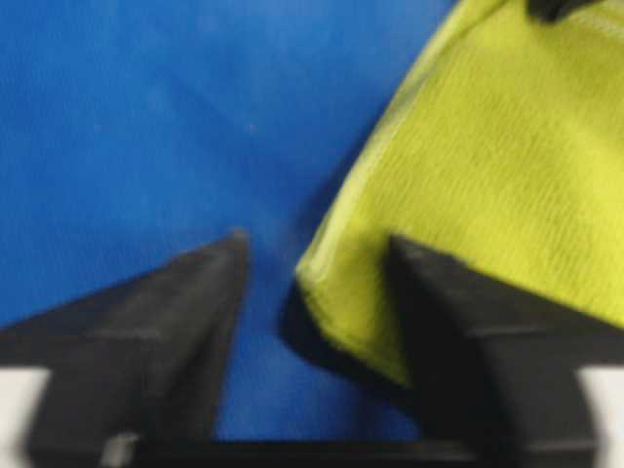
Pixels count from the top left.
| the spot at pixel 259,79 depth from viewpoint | 17.2 centimeters |
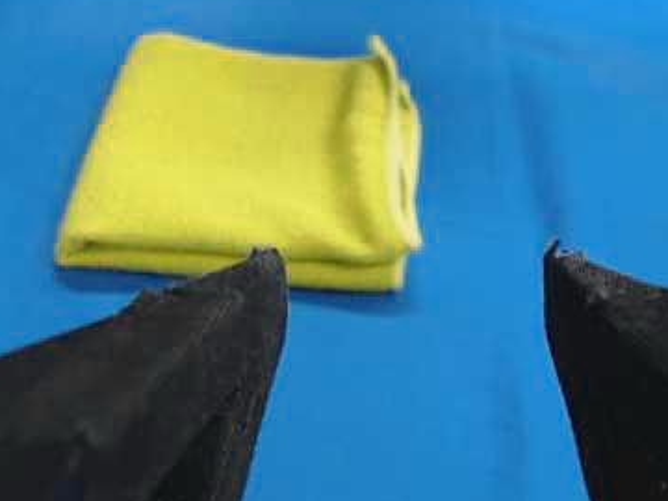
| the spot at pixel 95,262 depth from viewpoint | 47.9 centimeters |
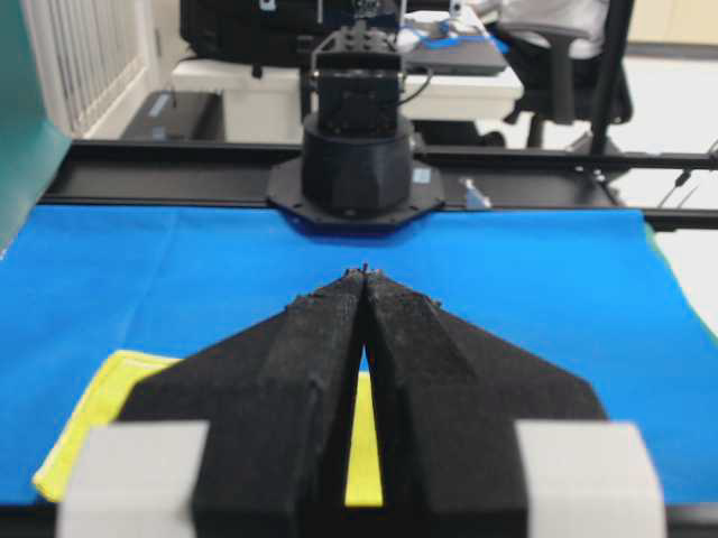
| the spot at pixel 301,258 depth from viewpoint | 73.5 centimeters |
